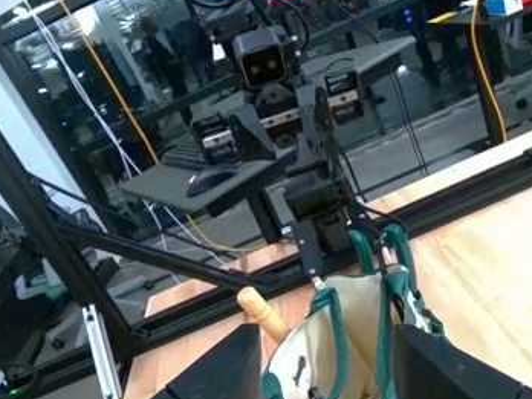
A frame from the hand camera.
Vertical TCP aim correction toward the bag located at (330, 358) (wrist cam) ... down
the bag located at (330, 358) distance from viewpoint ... 38.1 centimeters
